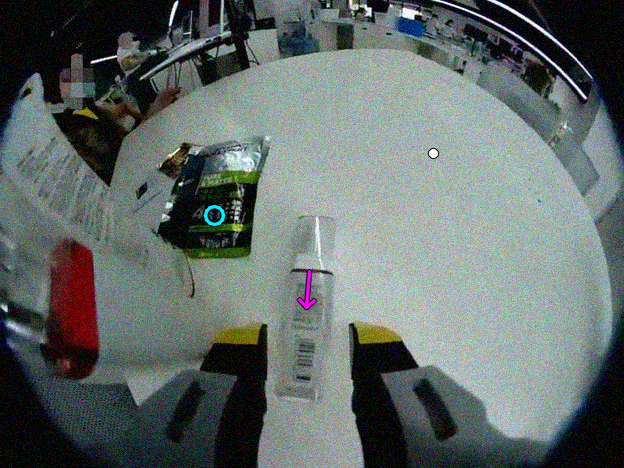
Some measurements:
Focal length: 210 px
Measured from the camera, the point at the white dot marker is 8.2 inches away.
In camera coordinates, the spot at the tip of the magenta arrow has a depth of 4.4 inches.
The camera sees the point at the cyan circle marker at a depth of 7.0 inches.
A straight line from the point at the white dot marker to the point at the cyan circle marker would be 10.2 inches long.
